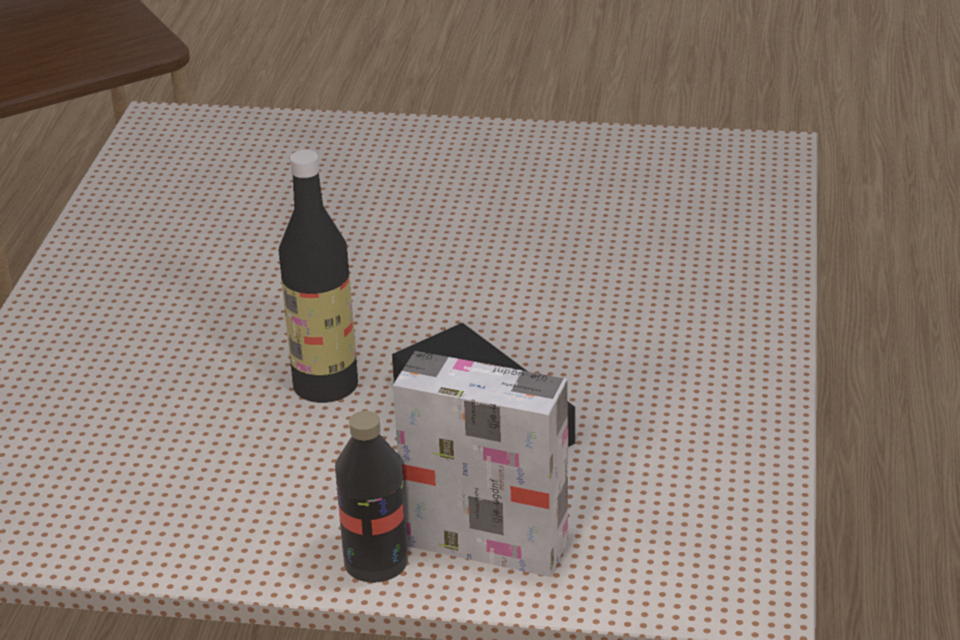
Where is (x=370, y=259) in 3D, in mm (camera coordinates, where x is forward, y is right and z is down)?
(2391, -139, -77)

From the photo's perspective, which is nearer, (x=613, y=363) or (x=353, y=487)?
(x=353, y=487)

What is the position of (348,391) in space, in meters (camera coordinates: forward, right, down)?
(2.152, -0.151, 0.082)

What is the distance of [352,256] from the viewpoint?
239.8cm

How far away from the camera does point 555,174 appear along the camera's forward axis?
2.553 meters

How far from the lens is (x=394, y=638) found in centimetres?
275.6

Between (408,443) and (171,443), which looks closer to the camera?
(408,443)

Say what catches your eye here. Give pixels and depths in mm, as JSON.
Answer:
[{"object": "bottle", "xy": [316, 292], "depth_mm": 2059}]

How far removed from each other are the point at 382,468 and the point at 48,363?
584 mm

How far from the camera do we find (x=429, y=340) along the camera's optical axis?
214.9 centimetres

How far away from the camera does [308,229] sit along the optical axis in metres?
2.031

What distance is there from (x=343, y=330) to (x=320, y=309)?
45 mm

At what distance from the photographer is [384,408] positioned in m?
2.134

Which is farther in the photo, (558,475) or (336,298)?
(336,298)

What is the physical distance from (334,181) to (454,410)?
810mm

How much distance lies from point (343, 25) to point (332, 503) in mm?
2608

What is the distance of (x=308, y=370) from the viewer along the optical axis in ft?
6.962

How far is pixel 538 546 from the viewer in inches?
73.86
